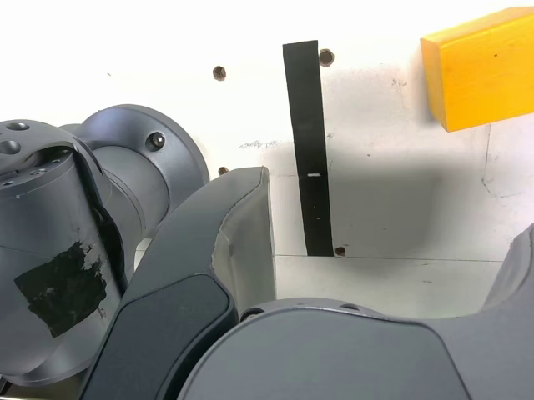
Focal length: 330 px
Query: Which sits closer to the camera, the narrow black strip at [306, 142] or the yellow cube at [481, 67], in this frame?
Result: the yellow cube
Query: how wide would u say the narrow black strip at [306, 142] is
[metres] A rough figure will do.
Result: 0.02 m
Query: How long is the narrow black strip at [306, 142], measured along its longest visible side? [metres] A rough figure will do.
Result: 0.15 m
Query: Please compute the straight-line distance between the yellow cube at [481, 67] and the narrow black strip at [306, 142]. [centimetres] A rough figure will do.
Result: 10 cm
